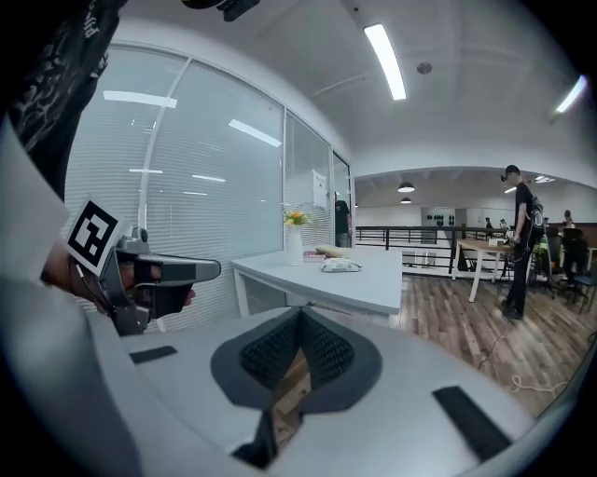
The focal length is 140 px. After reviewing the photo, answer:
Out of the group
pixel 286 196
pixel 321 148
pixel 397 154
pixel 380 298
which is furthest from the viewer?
pixel 397 154

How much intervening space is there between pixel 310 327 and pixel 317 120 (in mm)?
2564

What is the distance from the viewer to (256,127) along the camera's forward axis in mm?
1077

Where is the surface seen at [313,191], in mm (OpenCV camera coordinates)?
(167, -616, 1780)

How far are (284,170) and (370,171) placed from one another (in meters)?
2.29

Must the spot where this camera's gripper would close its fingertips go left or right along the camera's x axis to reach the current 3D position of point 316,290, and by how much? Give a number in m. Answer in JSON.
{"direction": "right", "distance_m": 0.063}

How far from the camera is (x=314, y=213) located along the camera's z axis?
1816 millimetres

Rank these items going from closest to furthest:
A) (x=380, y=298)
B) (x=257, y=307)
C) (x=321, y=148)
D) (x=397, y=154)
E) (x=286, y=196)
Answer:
1. (x=380, y=298)
2. (x=257, y=307)
3. (x=286, y=196)
4. (x=321, y=148)
5. (x=397, y=154)

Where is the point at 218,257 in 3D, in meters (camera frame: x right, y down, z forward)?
(-0.579, 0.134, 0.909)

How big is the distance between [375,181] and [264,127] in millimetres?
3702

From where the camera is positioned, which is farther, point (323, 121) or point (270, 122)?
point (323, 121)

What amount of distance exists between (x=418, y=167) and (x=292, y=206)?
2.68 meters

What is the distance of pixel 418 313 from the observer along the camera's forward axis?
1.30 metres

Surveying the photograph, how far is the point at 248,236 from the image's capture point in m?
1.09

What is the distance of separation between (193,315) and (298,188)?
1.50 m

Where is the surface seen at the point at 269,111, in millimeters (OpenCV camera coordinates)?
(-330, -1321, 1150)

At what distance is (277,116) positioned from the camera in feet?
4.06

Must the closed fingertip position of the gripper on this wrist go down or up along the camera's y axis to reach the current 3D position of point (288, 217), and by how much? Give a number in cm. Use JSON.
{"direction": "up", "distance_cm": 17.7}

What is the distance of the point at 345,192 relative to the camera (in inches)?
110.41

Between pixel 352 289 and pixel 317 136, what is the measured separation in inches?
86.33

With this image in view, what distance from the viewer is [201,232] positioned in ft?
2.68

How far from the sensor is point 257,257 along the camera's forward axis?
3.471ft

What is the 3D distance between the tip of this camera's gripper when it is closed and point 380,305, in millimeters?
356

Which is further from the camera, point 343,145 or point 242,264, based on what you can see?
point 343,145

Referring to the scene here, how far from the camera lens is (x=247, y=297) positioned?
1034 mm

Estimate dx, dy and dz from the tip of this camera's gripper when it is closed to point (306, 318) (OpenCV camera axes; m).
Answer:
(0.011, 0.006, -0.009)

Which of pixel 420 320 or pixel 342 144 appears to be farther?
pixel 342 144
